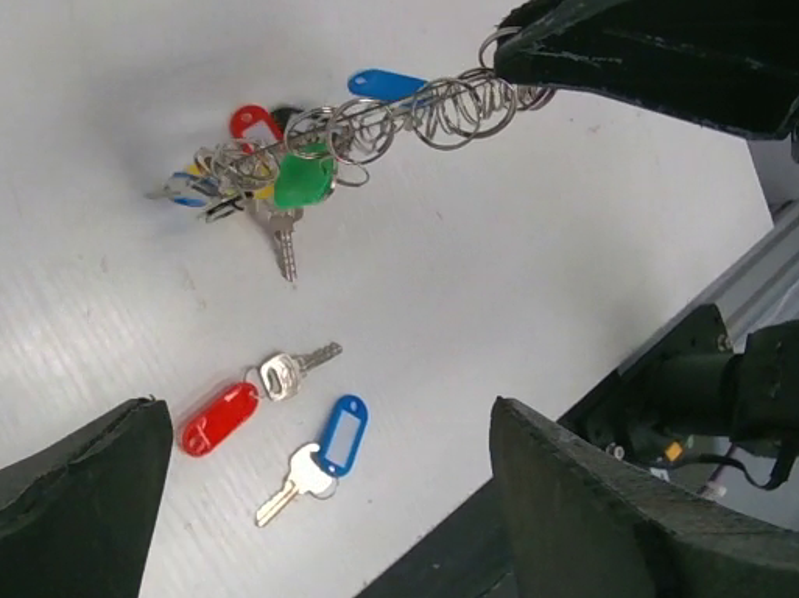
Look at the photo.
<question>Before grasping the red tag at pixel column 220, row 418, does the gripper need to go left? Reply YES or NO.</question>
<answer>YES</answer>
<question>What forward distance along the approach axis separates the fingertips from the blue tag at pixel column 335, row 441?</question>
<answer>10.5 cm</answer>
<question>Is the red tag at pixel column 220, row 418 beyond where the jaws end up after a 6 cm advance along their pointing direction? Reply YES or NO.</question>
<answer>YES</answer>
